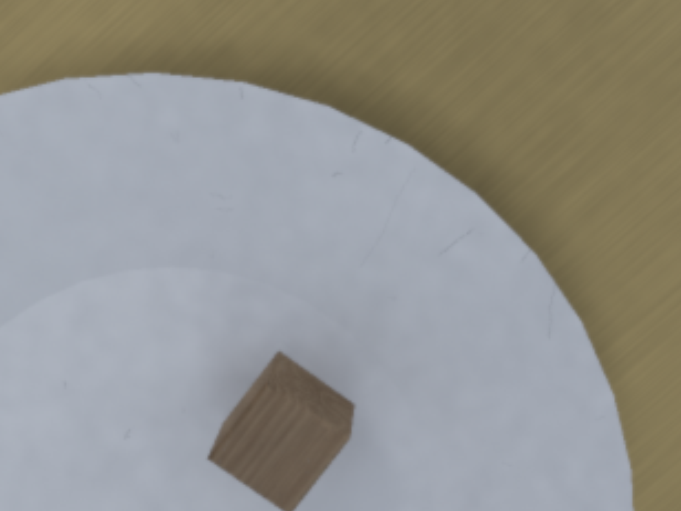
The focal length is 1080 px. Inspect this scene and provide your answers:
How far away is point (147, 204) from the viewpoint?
0.255 m

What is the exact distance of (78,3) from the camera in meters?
0.256

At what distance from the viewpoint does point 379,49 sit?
25.4 cm

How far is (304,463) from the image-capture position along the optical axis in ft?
0.818

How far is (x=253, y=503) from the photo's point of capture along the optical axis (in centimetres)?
27.7

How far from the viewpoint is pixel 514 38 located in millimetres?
251

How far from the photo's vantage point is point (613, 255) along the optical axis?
26.2 centimetres

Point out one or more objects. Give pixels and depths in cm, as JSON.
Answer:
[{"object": "cube", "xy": [284, 432], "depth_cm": 24.8}, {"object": "plate", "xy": [91, 374], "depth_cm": 27.2}]
